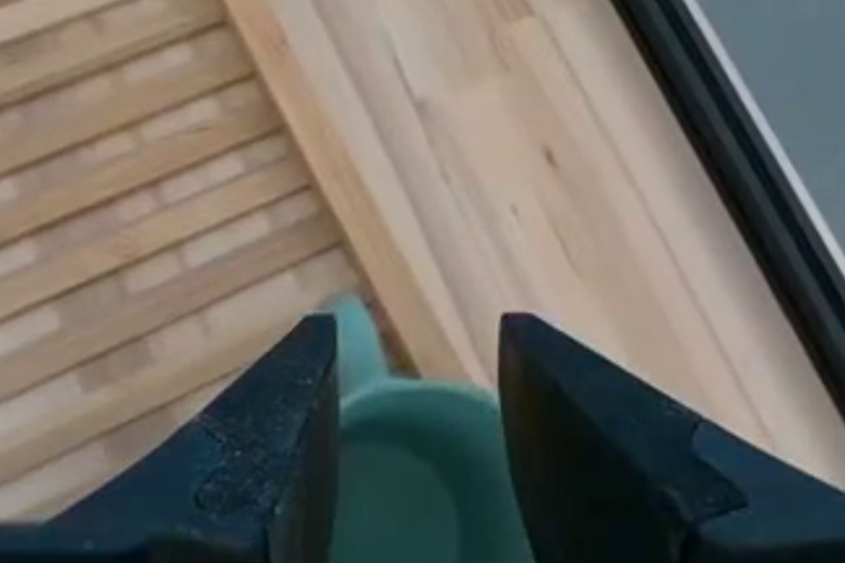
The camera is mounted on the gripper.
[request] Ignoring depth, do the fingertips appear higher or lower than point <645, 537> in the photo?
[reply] The fingertips are higher in the photo.
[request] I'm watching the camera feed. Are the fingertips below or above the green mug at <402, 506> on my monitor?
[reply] The fingertips appear above the green mug at <402, 506> in the photo.
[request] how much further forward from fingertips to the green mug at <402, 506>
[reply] Looks like 146 mm.
